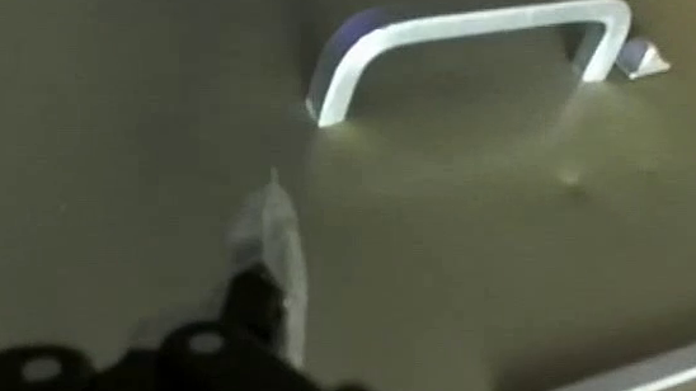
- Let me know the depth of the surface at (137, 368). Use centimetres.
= 11.8
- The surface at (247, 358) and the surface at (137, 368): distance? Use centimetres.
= 1.6
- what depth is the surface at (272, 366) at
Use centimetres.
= 11.1
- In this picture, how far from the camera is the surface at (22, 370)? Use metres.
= 0.105
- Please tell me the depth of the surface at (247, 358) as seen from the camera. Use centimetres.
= 11.2
